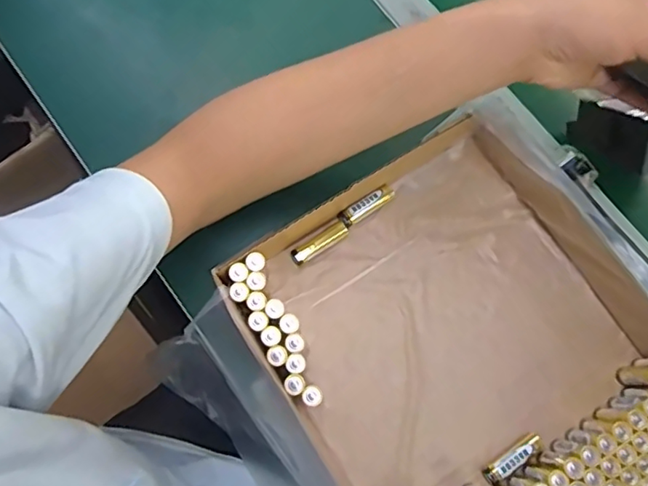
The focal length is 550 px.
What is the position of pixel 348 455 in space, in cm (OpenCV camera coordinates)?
(1.9, 15.9, 41.1)

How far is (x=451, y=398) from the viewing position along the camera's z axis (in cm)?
43.1

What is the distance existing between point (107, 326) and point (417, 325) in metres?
0.23

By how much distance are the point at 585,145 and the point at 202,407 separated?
39.7 centimetres

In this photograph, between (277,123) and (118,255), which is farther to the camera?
(277,123)

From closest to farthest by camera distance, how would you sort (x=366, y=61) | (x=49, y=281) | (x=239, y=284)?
(x=49, y=281) → (x=366, y=61) → (x=239, y=284)

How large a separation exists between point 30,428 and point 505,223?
364 mm

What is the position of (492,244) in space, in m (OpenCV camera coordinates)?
(0.138, 0.002, 0.450)

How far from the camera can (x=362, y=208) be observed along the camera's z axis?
1.457 feet

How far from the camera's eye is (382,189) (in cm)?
44.9

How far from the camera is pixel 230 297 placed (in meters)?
0.39

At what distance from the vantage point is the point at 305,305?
1.422 feet

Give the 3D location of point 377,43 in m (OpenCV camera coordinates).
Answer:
(0.035, -0.130, 0.358)

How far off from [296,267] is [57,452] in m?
0.21

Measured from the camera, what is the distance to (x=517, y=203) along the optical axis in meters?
0.46

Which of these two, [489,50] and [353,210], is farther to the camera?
[353,210]

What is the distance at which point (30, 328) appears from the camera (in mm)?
274

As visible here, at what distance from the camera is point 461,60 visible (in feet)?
1.14

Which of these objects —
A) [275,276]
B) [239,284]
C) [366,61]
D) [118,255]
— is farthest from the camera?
[275,276]

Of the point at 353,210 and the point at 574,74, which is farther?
the point at 353,210

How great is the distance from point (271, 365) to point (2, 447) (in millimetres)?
170

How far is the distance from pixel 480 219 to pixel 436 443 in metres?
0.18

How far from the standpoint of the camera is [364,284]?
17.29 inches
